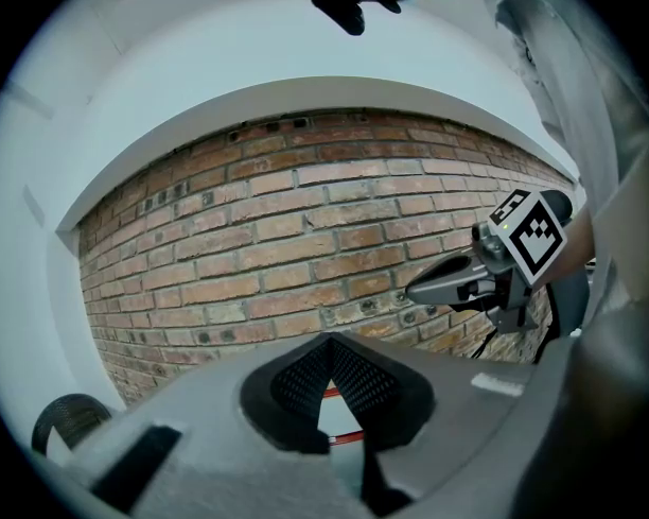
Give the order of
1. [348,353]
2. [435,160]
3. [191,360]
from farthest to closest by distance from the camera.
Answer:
[435,160], [191,360], [348,353]

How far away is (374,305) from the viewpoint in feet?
1.235

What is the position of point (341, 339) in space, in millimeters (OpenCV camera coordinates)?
(11, 52, 97)

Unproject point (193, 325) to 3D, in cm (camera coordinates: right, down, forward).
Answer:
(-35.0, 17.8, 34.1)

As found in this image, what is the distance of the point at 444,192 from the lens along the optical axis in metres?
0.394

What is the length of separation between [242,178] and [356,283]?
15.22 inches

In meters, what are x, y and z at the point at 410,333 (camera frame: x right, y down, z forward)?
(0.235, 0.204, 0.383)

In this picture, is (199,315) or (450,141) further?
(450,141)

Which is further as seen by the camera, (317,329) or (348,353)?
(317,329)

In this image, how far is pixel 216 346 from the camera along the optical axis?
34.7cm

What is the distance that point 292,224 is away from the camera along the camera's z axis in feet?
1.185

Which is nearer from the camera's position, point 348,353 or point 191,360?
point 348,353

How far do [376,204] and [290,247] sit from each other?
239 mm

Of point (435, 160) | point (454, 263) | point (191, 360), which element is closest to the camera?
point (454, 263)

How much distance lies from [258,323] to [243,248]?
0.182m

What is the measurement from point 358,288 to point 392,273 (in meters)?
0.095

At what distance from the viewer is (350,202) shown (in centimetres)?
37.3

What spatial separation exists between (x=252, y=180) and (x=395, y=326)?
0.517 m

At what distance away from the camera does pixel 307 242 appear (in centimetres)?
36.3

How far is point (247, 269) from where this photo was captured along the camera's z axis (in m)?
0.354

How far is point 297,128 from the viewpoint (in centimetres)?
35.9

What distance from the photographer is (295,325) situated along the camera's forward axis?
362mm

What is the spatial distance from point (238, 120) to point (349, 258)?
447mm
